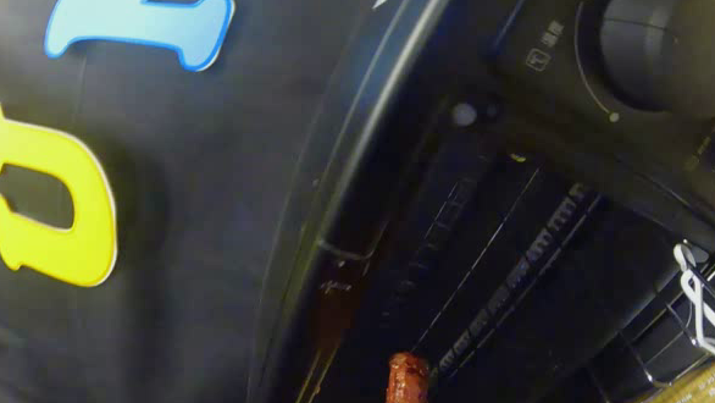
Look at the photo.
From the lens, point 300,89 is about 43 cm away.
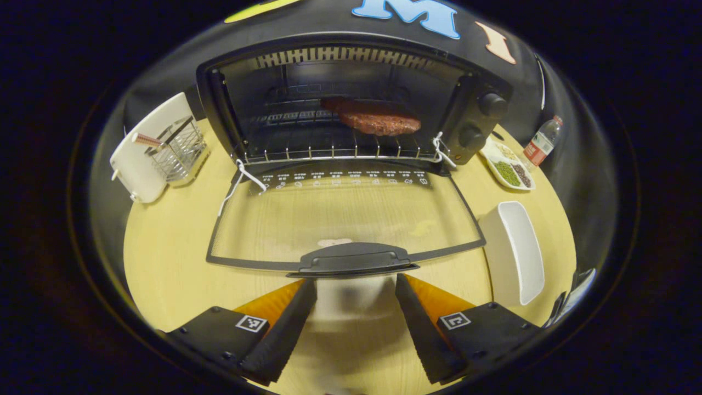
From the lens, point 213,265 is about 15 cm away.
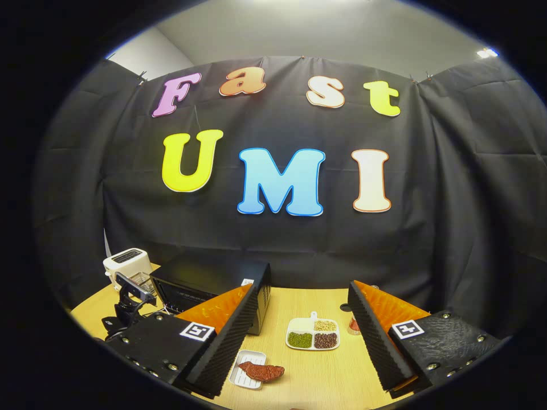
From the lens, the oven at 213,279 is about 45 cm away.
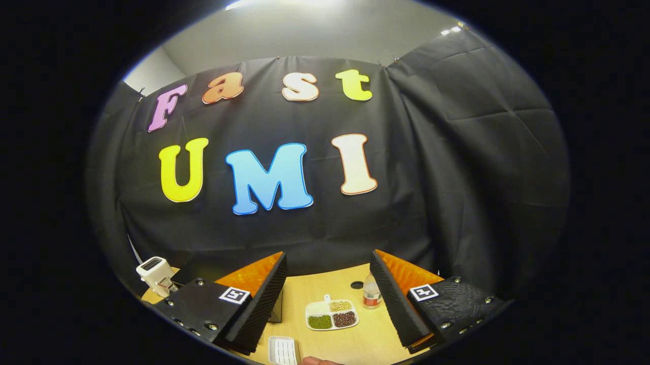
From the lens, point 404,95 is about 72 cm away.
